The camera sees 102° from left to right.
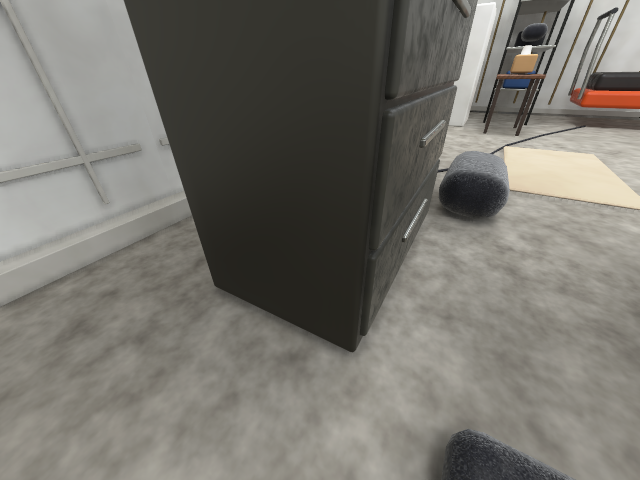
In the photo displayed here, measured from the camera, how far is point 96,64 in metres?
1.115

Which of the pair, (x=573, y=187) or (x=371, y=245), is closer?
(x=371, y=245)

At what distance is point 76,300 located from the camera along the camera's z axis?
3.293ft

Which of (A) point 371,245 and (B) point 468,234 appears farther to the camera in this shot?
(B) point 468,234

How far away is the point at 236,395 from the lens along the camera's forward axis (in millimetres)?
698

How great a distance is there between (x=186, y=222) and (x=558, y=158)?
321.0cm

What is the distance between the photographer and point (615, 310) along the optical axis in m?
0.921

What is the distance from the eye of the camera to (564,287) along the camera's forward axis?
1.021 metres

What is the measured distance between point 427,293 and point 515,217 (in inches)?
36.97

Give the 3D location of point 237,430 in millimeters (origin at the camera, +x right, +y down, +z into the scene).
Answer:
(-200, 462, 630)

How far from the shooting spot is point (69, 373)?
2.485 ft

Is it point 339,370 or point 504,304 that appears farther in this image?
point 504,304

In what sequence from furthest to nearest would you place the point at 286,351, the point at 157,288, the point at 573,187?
the point at 573,187 > the point at 157,288 > the point at 286,351

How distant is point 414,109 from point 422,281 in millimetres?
712

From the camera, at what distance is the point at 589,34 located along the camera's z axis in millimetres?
4014

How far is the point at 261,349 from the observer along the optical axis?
2.668 feet

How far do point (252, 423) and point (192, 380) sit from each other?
22.2 cm

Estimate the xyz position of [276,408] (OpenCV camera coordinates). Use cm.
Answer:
(-11.2, 43.5, 67.0)

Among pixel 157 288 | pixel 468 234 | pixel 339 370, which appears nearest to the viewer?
pixel 339 370

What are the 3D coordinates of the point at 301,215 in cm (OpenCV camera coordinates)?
(-4.4, -5.8, 61.9)

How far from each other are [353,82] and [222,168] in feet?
1.344

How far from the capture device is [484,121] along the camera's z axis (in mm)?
4143

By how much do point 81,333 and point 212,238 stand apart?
0.546 m
